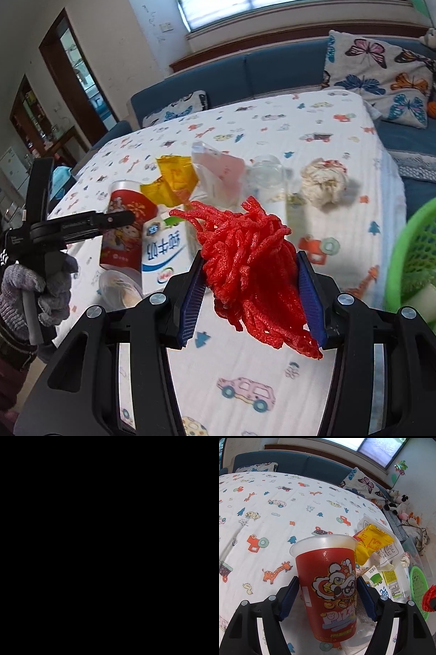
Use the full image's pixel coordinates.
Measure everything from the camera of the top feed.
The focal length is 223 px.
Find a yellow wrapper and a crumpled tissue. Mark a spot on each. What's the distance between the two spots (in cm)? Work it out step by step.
Yellow wrapper: at (174, 183), depth ≈ 27.7 cm
Crumpled tissue: at (325, 181), depth ≈ 22.1 cm
Gap in the image plane ≈ 17.7 cm
Depth gap = 27.7 - 22.1 = 5.6 cm
Straight-line distance = √(gap in the image plane² + depth gap²) = √(17.7² + 5.6²) = 18.6 cm
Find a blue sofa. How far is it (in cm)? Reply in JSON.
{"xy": [285, 64], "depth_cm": 107.9}
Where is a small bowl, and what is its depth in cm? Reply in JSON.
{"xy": [120, 291], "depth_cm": 21.3}
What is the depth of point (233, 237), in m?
0.107
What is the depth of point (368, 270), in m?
0.184
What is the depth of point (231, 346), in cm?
17.4
